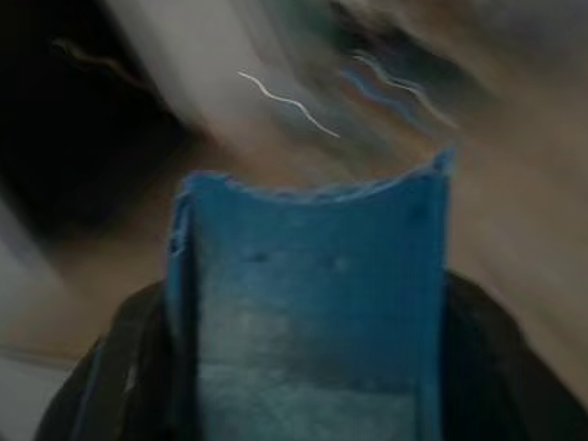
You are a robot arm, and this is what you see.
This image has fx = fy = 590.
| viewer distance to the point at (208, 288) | 9.9 centimetres |
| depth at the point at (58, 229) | 74.0 centimetres |
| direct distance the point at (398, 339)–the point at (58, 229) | 72.6 centimetres |
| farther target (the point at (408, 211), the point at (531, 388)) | the point at (408, 211) |
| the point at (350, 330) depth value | 9.7 centimetres |
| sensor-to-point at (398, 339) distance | 9.5 centimetres |
